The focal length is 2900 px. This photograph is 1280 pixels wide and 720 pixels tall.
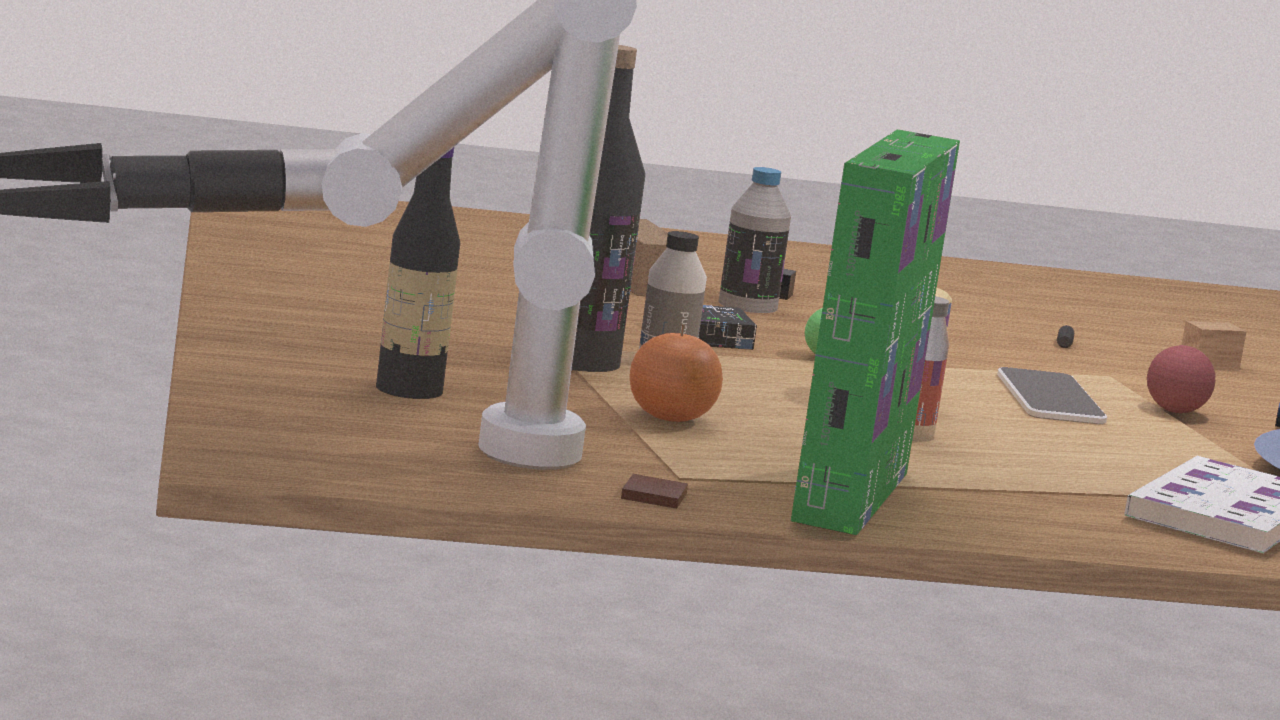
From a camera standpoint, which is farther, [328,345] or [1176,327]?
[1176,327]

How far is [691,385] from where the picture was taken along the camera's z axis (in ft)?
8.331

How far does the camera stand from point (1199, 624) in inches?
166.34

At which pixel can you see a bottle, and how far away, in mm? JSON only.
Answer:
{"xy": [420, 290], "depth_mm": 2523}

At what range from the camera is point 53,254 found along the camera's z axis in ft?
18.055

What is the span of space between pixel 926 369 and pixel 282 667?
1261mm

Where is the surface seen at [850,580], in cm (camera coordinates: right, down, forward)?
(30.6, 32.1, 421.2)

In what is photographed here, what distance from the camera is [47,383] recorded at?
15.279 feet

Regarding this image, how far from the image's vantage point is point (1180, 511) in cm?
245.2

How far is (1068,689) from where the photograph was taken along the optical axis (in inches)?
152.78

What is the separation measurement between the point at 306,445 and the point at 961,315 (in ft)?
3.327

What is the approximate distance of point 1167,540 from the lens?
2.428 m

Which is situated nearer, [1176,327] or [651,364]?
[651,364]

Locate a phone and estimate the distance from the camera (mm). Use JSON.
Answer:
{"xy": [1051, 395], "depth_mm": 2819}

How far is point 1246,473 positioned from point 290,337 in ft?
2.897

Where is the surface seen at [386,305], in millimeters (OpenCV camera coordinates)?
(-223, -48, 2546)

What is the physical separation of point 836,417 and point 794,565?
0.402 feet

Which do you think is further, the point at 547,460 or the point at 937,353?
the point at 937,353

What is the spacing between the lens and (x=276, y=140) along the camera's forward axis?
6.892m
